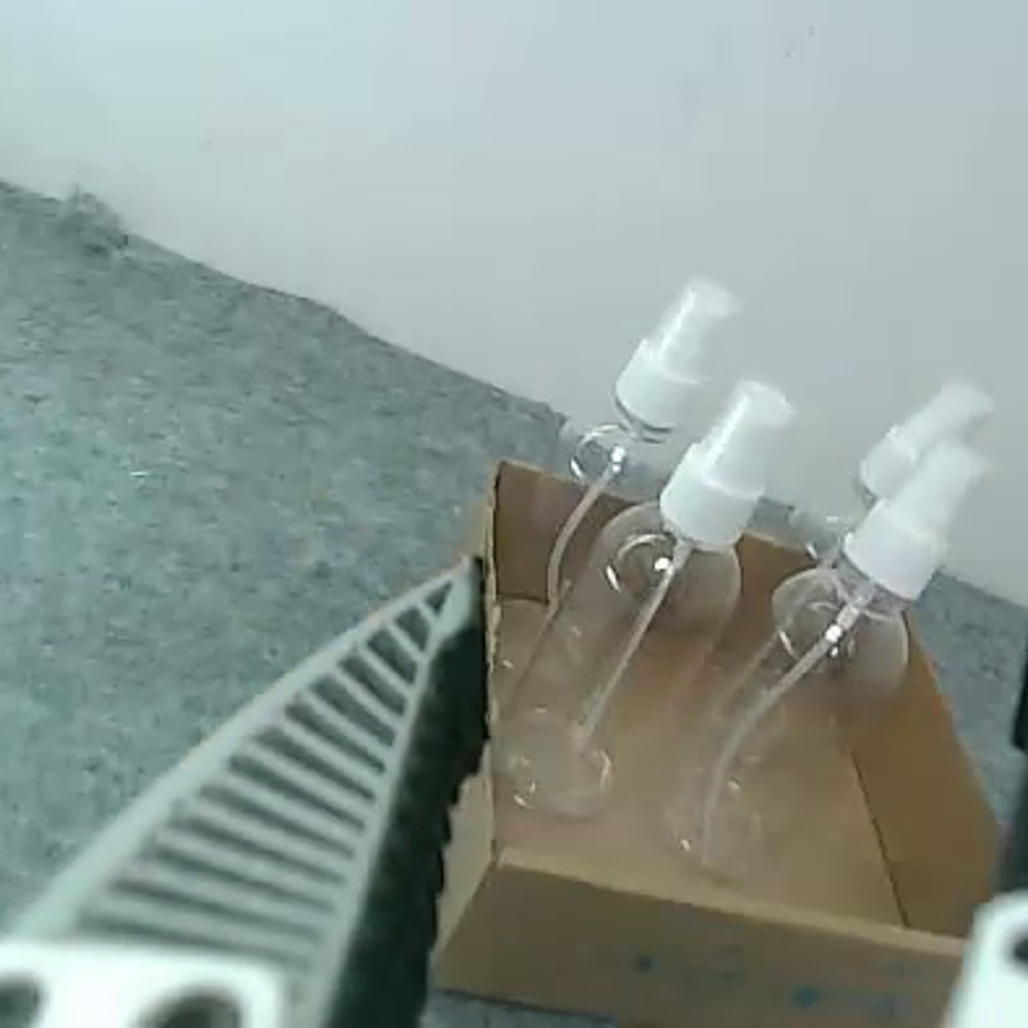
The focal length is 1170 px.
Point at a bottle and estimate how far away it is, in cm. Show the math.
Position in the image: (661, 570)
Edges: (584, 561), (714, 634)
Apparent size = √((714 - 584)² + (634 - 561)²) = 149 px
Physical size ≈ 4.2 cm
Depth = focal length · physical size / apparent size = 1170 · 4.2 / 149 = 33.0 cm
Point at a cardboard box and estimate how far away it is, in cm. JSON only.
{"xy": [562, 917], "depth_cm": 27.1}
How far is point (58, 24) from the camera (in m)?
0.481
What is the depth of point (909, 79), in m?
0.468
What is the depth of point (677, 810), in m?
0.368
